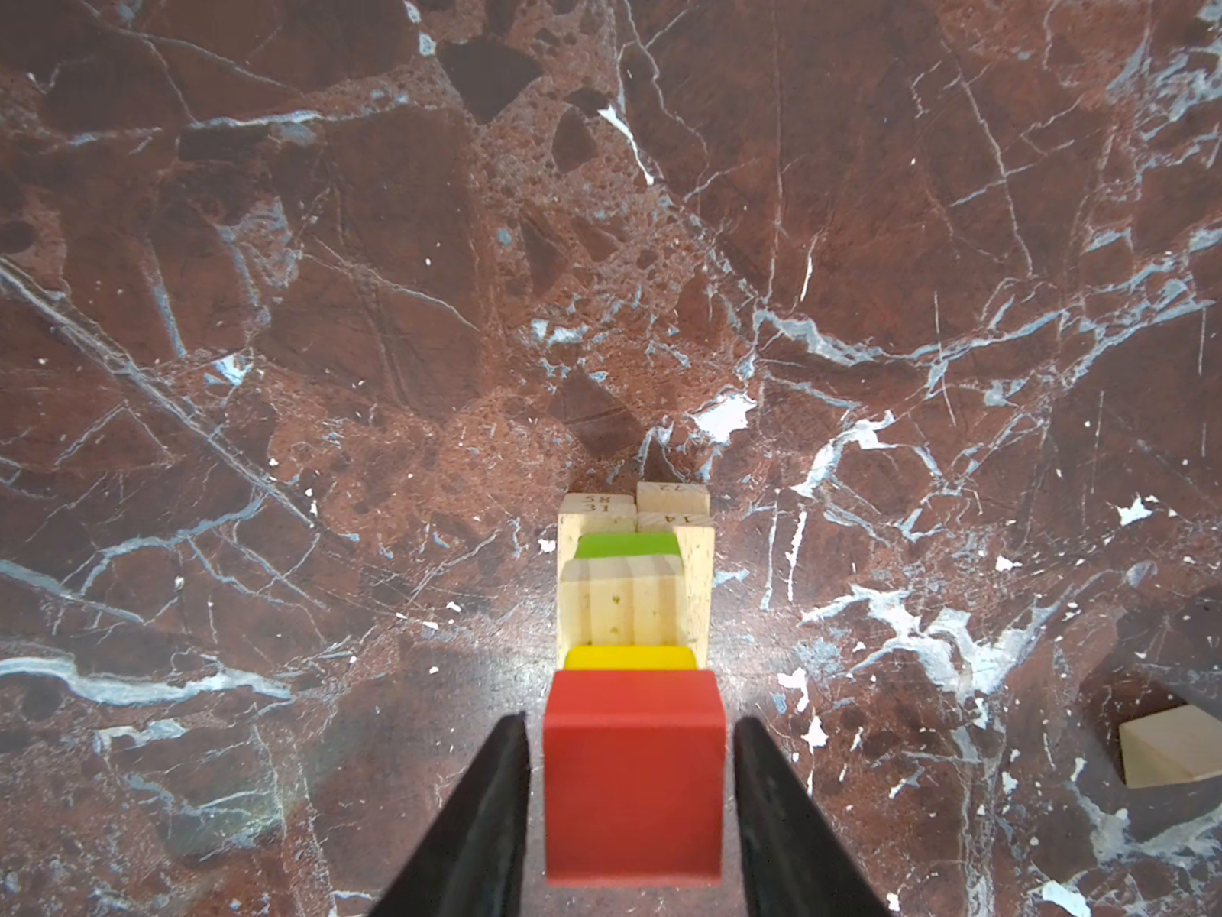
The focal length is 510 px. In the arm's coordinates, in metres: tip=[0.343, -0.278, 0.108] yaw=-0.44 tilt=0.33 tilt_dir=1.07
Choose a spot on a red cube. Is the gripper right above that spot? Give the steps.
Red cube: at (634, 785)
Going straight down, the gripper lands at: (631, 753)
Gap right in the picture ~ 0.001 m
Gap up in the picture ~ 0.004 m
Picture right, in the arm's axes = (cos(yaw), sin(yaw)) = (cos(-0.44), sin(-0.44)) = (0.905, -0.426)
Picture up, in the arm's axes = (-sin(yaw), cos(yaw)) = (0.426, 0.905)
Move = gap right * picture right + gap up * picture up = 0.001 * (0.905, -0.426) + 0.004 * (0.426, 0.905) = (0.003, 0.003) m
New position = tip + move = (0.343, -0.278) + (0.003, 0.003) = (0.346, -0.275) m
Distance to move = sqrt(0.003**2 + 0.003**2) = 0.004 m
Lined up (within 0.02 m)? 0.004 < 0.02, so yes
